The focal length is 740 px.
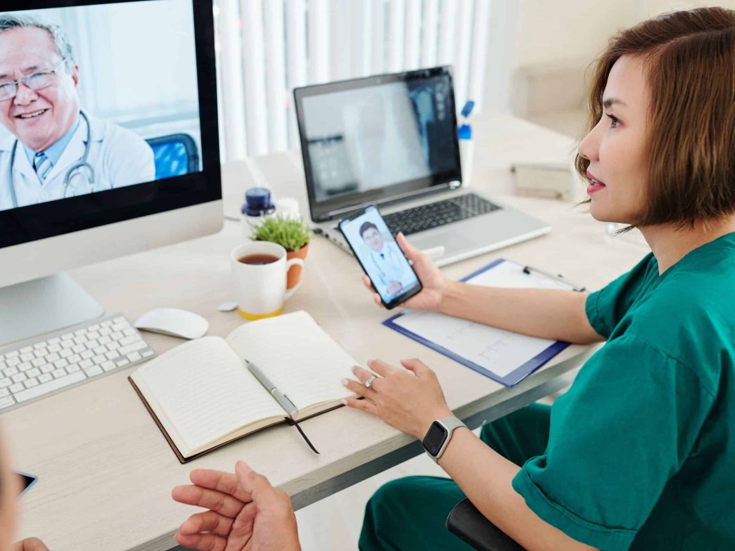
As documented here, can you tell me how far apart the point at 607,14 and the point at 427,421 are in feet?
10.3

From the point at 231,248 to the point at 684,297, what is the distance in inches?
35.1

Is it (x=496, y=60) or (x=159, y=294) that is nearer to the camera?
(x=159, y=294)

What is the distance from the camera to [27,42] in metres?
1.04

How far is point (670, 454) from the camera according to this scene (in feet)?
2.55

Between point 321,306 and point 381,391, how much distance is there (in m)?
0.30

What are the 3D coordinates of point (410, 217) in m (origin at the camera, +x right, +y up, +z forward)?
(0.09, 0.12, 1.54)

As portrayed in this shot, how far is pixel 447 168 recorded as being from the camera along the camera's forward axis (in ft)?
5.47

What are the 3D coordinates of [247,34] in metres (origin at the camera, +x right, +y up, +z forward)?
(-0.45, 0.90, 2.76)

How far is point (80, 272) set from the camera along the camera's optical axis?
1.35m

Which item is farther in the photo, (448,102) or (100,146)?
(448,102)

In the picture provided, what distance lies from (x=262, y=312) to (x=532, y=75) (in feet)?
8.48

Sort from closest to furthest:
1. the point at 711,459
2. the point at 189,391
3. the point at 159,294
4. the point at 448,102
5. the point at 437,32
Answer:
the point at 711,459 → the point at 189,391 → the point at 159,294 → the point at 448,102 → the point at 437,32

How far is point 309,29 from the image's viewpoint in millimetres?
2902

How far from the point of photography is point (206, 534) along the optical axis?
0.87 metres

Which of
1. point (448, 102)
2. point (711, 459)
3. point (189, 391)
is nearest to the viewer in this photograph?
point (711, 459)

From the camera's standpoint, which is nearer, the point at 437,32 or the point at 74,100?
the point at 74,100

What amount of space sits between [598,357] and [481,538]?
0.83 feet

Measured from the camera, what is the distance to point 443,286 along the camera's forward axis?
49.8 inches

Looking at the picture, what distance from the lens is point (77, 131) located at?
3.65ft

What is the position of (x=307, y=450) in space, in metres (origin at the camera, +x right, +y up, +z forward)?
(-0.08, -0.22, 0.94)

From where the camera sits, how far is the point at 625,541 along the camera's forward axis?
0.79m

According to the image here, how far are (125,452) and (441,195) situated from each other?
95cm
